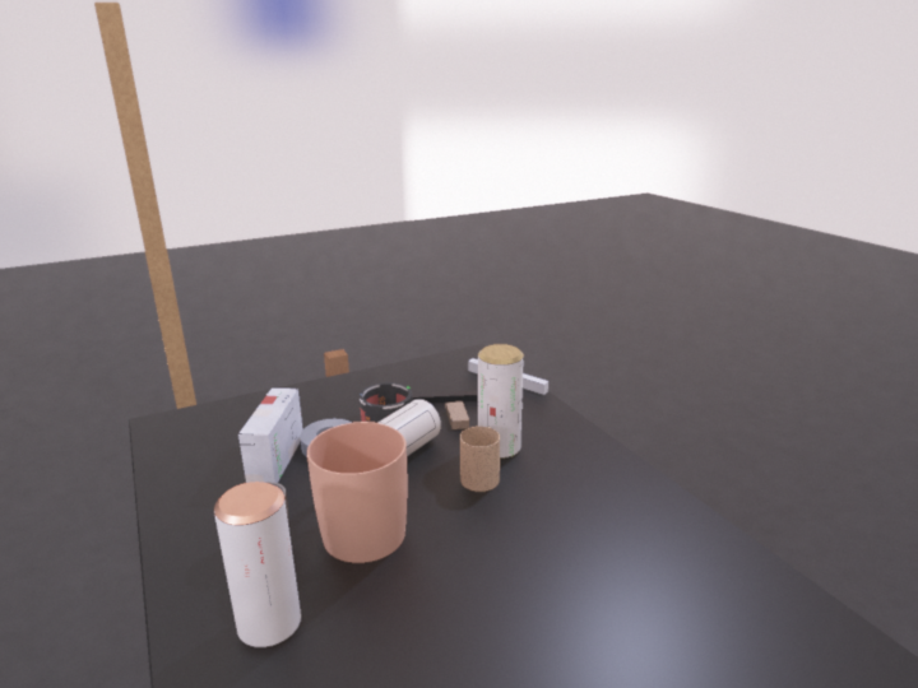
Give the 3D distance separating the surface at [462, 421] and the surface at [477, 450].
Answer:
0.145m
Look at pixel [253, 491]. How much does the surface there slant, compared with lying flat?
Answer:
0°
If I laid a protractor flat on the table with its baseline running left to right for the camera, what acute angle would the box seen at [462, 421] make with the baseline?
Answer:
80°
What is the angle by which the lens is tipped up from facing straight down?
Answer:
67°
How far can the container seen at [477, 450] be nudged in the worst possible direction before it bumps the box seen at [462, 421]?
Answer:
0.095m
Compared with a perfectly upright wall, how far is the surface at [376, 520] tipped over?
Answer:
3°
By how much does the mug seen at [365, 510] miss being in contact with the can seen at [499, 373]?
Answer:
0.145m
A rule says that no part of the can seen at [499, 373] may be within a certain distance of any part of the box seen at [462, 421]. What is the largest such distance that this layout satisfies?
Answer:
0.037m
